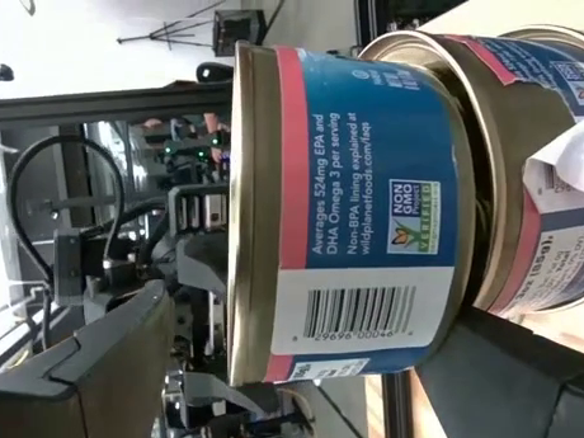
> Determine the lateral and vertical displacement of the end effector required to align it with the tin seen at 352,185 in the gripper's frame. Round it. Spell it out.
One centimetre to the right, then four centimetres up.
> Range to the tin seen at 352,185? Round it. Spell it out.
Seven centimetres.
